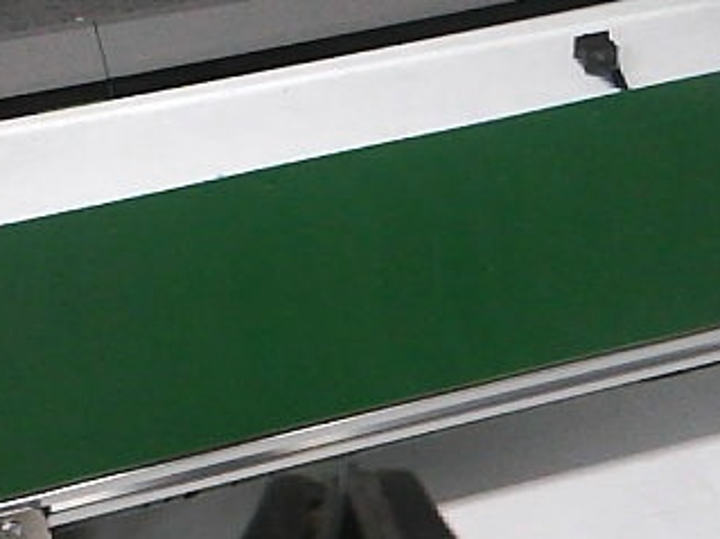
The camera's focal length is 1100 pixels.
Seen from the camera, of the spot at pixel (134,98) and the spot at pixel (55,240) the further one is the spot at pixel (134,98).
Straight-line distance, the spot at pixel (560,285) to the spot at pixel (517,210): 47 millimeters.
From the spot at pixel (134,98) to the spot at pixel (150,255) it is 229 millimeters.
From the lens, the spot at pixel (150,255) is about 468 millimeters away.
